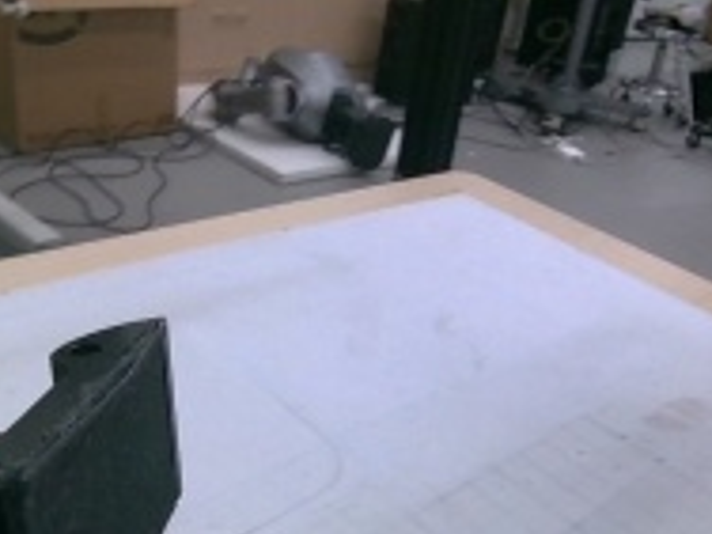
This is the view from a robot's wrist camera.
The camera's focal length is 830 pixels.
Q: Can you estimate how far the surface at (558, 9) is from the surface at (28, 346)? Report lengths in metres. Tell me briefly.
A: 4.14 m or so.
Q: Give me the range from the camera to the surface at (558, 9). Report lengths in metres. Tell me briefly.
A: Somewhere near 4.17 m.
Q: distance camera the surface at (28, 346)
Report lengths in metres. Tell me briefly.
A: I'd say 0.43 m.
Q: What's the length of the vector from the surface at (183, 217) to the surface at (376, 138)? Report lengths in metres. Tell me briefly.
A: My estimate is 0.74 m.
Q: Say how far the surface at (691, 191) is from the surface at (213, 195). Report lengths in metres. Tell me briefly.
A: About 1.91 m apart.
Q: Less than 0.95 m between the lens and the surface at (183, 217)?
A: no
